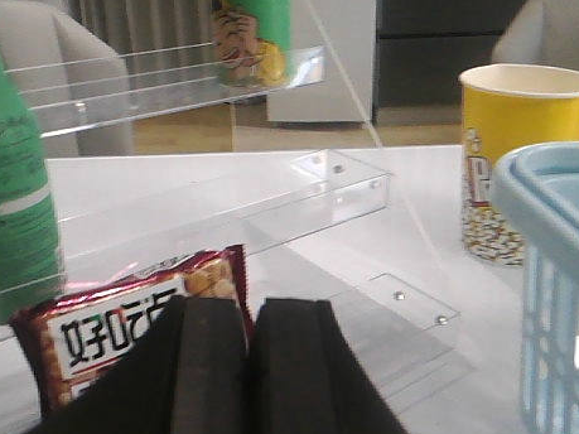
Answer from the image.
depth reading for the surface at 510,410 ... 44.9 cm
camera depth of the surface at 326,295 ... 58.4 cm
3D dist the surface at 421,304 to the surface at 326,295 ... 8.6 cm
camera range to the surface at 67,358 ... 32.9 cm
